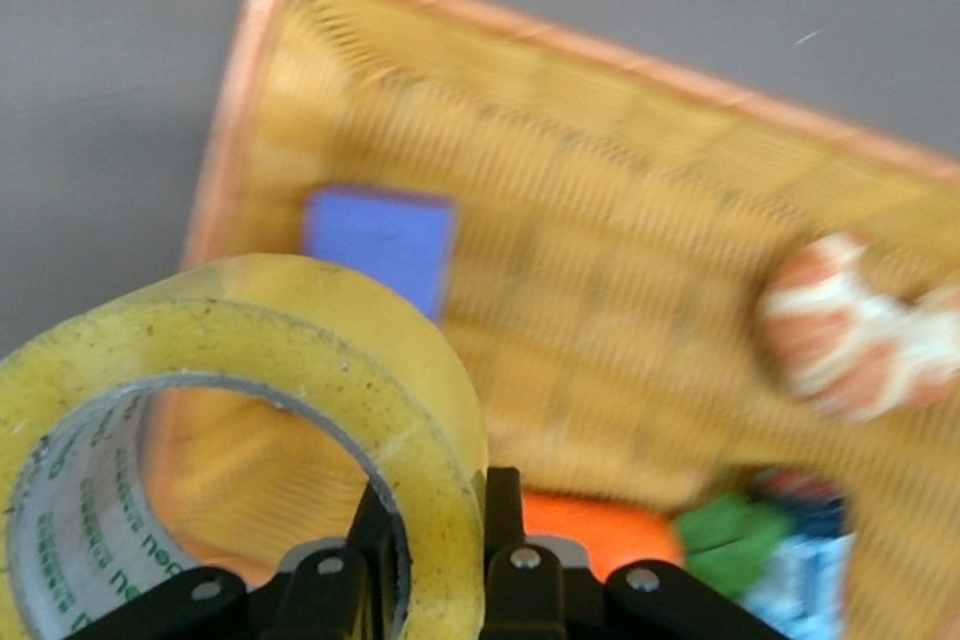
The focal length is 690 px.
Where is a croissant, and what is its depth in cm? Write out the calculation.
Pixel: (857, 352)
Edge pixels: (765, 291), (957, 377)
Size in the image = √((957 − 765)² + (377 − 291)²) = 210 px
Physical size ≈ 9.5 cm
Depth = focal length × physical size ÷ size in the image = 690 × 9.5 ÷ 210 = 31.2 cm
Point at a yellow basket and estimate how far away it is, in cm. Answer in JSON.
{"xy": [632, 191], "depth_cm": 35.4}
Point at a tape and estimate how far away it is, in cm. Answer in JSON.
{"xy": [45, 535], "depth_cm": 13.0}
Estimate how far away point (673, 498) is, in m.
0.380
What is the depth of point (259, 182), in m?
0.310
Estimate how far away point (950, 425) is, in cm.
34.3
